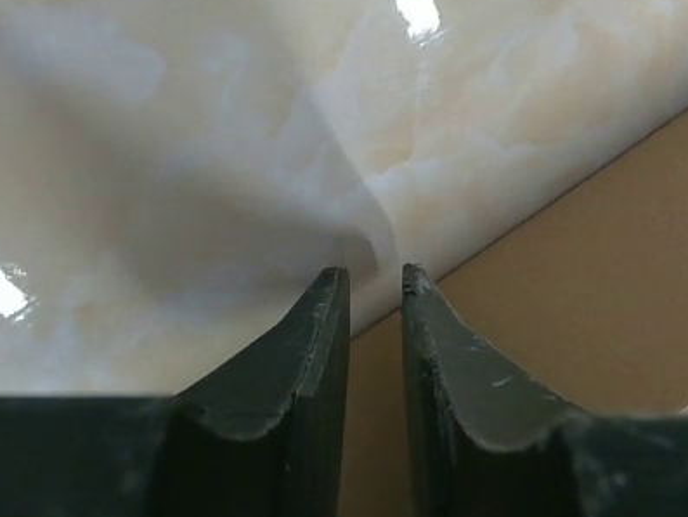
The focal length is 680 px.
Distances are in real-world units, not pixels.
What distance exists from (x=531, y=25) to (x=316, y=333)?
79 mm

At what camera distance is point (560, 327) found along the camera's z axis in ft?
0.480

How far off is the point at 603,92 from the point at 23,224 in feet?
0.417

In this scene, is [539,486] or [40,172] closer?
[539,486]

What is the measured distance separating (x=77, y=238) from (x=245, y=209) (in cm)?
3.1

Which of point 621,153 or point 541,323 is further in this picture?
point 621,153

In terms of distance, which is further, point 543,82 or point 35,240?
point 543,82

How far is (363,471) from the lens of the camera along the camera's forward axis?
0.480 feet

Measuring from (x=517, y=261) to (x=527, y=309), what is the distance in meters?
0.015

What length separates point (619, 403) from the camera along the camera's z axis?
0.426 feet

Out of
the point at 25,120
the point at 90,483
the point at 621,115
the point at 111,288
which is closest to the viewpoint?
the point at 90,483

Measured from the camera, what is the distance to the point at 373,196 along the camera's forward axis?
0.144 m

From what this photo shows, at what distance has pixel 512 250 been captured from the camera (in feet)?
0.540

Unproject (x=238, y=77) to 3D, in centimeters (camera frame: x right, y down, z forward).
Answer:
(-1.8, -3.1, 11.5)

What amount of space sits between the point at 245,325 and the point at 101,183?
4.8cm

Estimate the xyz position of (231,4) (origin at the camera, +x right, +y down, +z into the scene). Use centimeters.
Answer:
(-1.8, -4.1, 10.7)

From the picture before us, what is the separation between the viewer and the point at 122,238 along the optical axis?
12.5cm

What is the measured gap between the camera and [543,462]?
0.120 feet

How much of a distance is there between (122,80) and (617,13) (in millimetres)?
106

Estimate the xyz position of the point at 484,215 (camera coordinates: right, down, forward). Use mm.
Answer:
(34, -10, 163)

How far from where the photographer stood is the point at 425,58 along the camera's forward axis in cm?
12.9

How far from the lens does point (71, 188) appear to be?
11.5 cm

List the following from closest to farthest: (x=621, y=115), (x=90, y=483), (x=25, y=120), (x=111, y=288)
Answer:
(x=90, y=483), (x=25, y=120), (x=111, y=288), (x=621, y=115)
